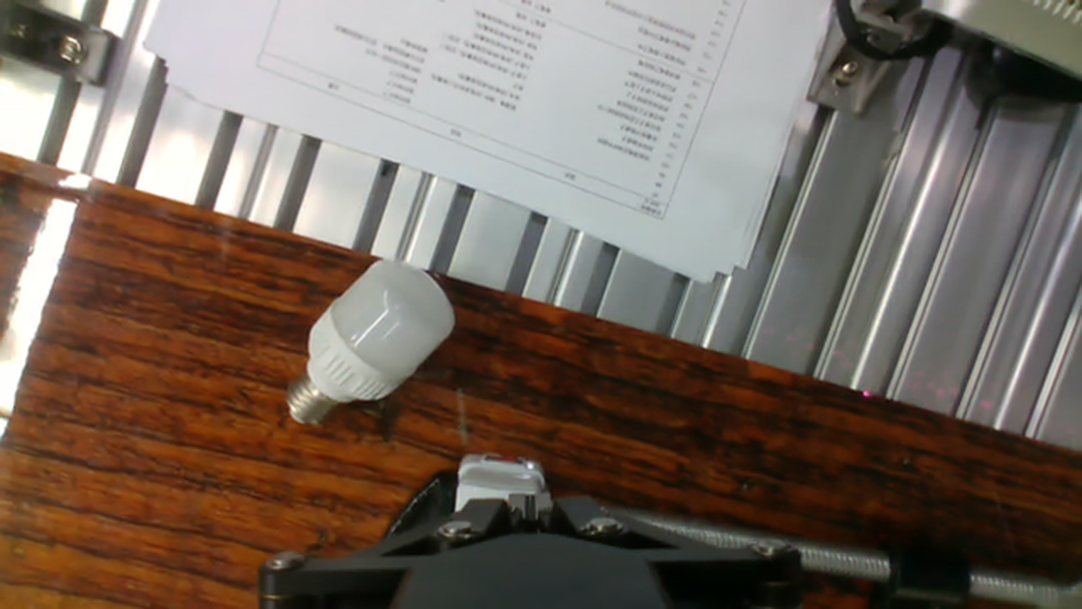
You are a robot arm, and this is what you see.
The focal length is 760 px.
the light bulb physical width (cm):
4.6
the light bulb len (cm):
9.6
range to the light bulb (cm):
33.1
